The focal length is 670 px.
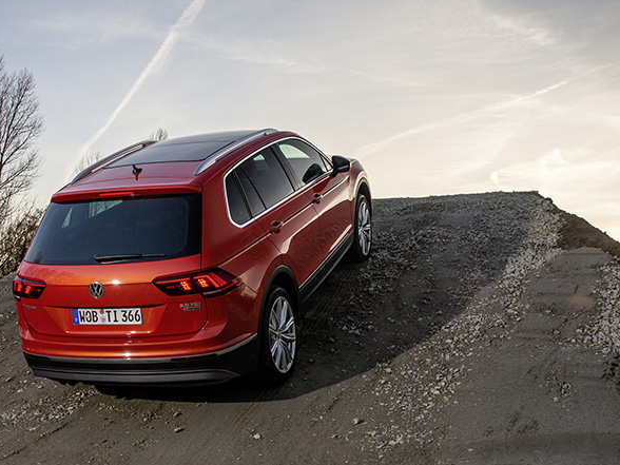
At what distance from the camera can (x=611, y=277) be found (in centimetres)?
763

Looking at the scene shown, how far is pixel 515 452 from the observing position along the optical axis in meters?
4.66

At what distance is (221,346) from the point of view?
502 cm

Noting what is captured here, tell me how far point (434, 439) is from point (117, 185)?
3138 mm

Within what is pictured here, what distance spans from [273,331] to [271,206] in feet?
3.76

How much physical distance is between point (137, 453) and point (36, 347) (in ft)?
4.02

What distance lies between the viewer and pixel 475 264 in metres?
8.74

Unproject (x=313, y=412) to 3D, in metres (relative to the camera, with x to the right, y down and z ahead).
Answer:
(0.03, 1.50, 5.53)

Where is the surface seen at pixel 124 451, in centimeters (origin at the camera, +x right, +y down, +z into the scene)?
(-144, 171, 519)

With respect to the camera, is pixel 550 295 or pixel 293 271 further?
pixel 550 295

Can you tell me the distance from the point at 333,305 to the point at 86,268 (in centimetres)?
326

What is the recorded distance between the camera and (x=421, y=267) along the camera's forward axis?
873 cm

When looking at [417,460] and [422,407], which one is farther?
[422,407]

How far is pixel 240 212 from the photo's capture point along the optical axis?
18.2ft

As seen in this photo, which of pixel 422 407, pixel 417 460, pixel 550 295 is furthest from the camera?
pixel 550 295

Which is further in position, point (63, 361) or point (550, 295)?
point (550, 295)

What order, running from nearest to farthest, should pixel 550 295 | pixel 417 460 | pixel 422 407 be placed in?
pixel 417 460
pixel 422 407
pixel 550 295

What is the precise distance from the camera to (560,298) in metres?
7.29

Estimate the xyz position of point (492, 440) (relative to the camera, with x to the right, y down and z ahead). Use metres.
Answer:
(1.34, 1.53, 4.86)

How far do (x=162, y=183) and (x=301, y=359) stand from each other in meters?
2.33

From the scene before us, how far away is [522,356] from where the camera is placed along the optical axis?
6.16 m

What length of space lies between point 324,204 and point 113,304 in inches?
114

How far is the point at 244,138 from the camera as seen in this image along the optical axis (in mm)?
6549
